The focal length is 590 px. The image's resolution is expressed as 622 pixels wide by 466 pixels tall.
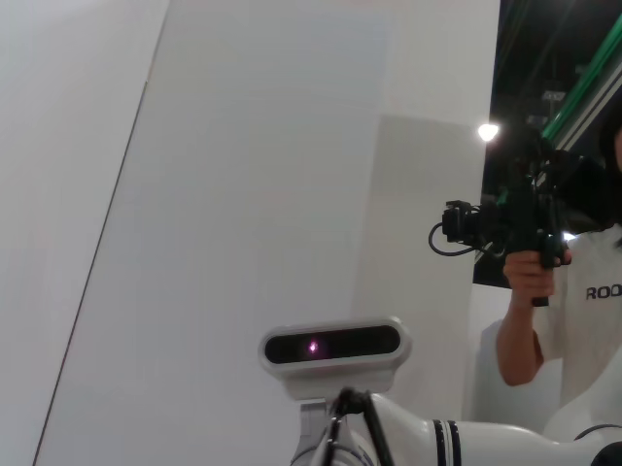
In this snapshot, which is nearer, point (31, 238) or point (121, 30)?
point (31, 238)

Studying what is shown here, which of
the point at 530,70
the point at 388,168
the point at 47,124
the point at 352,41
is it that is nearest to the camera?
the point at 47,124

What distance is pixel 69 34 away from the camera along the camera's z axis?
0.741 meters

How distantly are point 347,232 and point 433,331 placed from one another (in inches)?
43.38

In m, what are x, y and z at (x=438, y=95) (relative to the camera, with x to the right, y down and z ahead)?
(0.499, -0.523, 2.212)

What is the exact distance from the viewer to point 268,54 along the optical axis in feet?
3.358

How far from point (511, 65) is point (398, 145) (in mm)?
2742

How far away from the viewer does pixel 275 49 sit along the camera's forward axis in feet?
3.373

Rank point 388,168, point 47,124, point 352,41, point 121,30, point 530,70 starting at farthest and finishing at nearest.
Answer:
point 530,70
point 388,168
point 352,41
point 121,30
point 47,124

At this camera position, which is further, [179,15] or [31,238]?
[179,15]

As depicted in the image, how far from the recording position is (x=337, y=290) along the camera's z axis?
90.7 cm

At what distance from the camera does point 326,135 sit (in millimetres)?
987

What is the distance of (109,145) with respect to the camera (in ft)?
2.921

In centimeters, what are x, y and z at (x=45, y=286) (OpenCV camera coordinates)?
(-33.6, 6.6, 77.4)

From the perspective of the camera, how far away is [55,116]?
740 mm

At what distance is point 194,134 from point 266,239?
0.701ft

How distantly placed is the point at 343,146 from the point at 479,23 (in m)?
1.631

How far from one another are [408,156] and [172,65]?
4.175ft

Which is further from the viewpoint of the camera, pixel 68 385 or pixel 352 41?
pixel 352 41

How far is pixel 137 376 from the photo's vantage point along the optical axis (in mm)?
847

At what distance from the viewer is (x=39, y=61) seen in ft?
2.254

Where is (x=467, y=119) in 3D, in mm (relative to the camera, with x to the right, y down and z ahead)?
(601, -428, 2189)

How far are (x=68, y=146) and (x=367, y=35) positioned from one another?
555 mm
